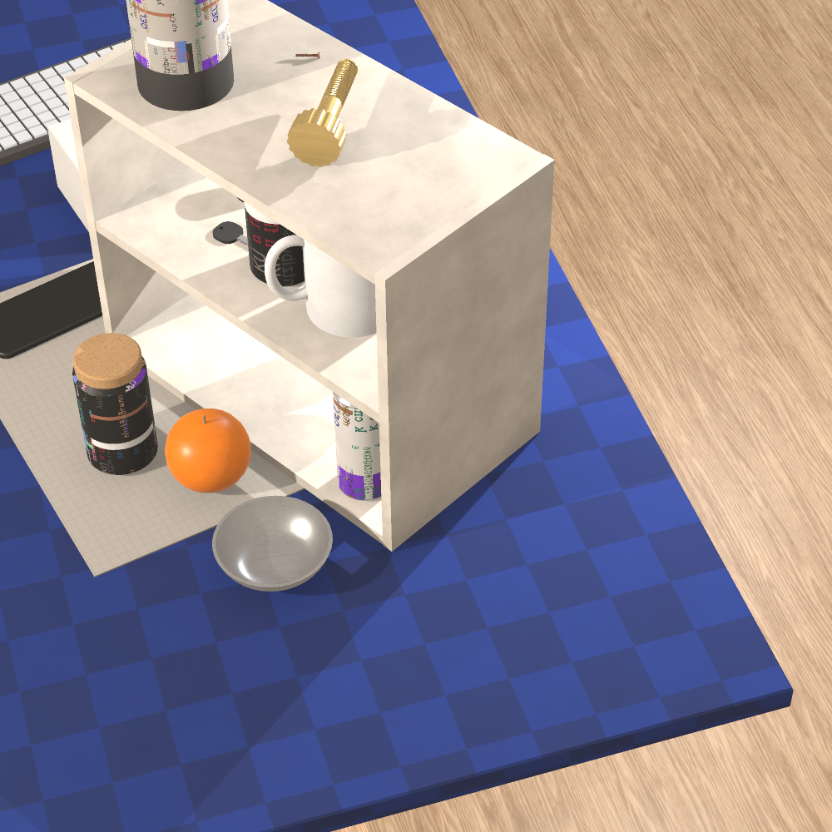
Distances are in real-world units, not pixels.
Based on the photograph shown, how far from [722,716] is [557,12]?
2142 millimetres

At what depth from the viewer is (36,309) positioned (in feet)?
6.93

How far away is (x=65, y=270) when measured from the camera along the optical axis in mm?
2166

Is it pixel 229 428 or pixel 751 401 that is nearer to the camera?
pixel 229 428

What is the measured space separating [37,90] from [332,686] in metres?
0.93

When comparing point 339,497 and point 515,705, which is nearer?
point 515,705

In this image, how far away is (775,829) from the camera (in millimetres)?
2456

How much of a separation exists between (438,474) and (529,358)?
0.464 feet

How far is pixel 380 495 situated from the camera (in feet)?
6.27

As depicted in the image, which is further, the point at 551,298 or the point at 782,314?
the point at 782,314

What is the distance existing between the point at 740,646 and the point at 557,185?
63.88 inches

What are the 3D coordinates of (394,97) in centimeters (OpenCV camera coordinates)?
(-1.9, -28.7, 181.3)

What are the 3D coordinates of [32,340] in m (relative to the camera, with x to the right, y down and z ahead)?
(-0.397, -0.078, 2.079)

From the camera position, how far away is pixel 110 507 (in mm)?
1928

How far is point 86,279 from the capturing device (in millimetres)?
2144

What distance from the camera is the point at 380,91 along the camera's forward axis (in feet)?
5.97

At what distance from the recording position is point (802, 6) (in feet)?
12.04
